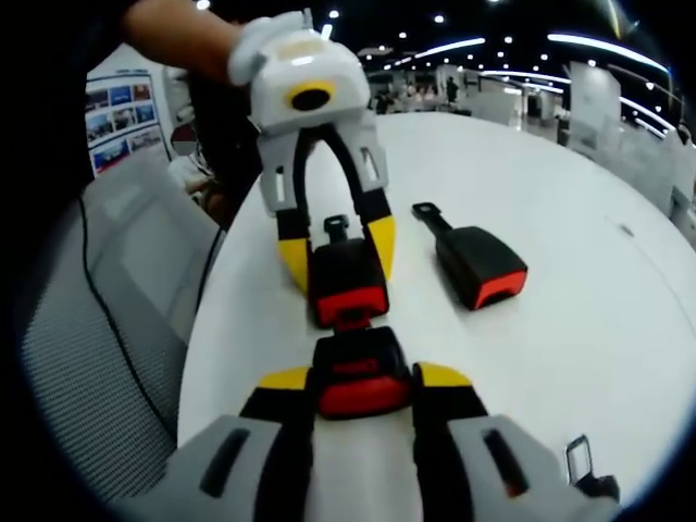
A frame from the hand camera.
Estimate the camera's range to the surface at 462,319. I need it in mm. 144 millimetres
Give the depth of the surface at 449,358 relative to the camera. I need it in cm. 12.5 centimetres
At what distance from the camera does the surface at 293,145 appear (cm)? 14.4 centimetres
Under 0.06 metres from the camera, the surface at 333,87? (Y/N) N
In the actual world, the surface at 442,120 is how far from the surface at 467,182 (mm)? 881 millimetres
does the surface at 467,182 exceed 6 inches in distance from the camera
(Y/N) Y
